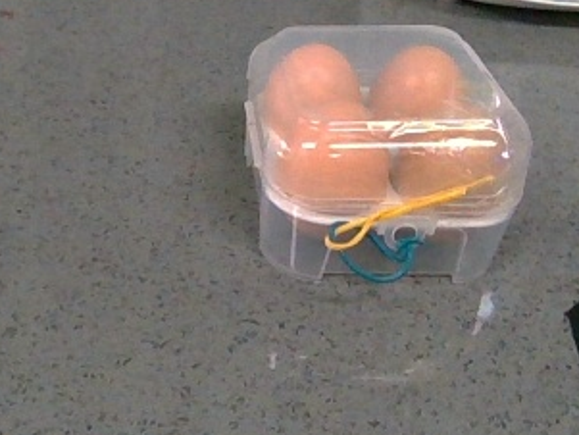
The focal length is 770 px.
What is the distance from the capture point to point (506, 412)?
264mm

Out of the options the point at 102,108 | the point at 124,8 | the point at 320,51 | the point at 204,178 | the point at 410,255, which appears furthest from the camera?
the point at 124,8

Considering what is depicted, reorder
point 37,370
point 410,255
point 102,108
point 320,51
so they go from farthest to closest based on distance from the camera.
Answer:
point 102,108 > point 320,51 > point 410,255 > point 37,370

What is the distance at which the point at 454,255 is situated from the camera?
30.4cm

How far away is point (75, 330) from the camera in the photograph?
26.5 cm

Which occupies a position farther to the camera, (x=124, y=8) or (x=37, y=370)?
(x=124, y=8)

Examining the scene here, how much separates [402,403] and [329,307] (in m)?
0.046

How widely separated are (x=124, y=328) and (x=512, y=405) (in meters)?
0.131

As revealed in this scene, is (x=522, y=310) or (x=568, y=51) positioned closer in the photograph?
(x=522, y=310)

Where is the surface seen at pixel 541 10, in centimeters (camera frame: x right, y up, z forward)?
(17.7, 14.7, 55.5)

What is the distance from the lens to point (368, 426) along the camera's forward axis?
251 mm

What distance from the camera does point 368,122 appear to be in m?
0.282

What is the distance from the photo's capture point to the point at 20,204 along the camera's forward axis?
0.314 metres

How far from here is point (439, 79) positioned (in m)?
0.322

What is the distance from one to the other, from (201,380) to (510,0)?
1.225ft

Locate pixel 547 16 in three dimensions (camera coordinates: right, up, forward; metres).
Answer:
(0.178, 0.141, 0.548)

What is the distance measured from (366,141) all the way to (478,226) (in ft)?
0.176

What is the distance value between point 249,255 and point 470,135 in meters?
0.095

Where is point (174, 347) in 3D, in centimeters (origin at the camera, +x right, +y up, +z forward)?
(-4.0, -4.4, 26.5)

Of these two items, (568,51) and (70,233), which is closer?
(70,233)

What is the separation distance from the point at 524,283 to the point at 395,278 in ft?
0.220

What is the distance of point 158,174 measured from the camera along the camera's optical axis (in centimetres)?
34.4

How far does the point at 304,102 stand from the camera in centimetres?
29.2
